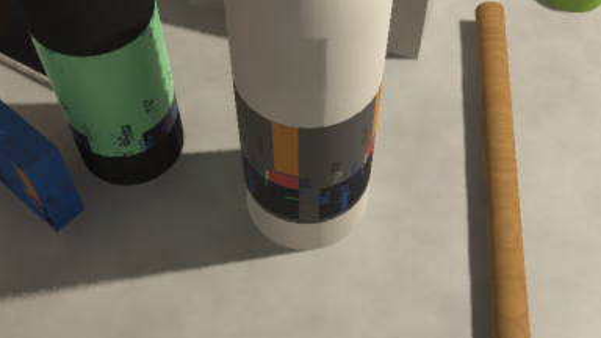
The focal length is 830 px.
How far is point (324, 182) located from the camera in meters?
0.512

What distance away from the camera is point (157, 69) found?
0.538 meters

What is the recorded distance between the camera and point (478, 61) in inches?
25.96

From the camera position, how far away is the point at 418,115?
0.650 metres

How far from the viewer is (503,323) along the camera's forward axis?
0.537 meters

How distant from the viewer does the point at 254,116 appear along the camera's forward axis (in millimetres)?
470
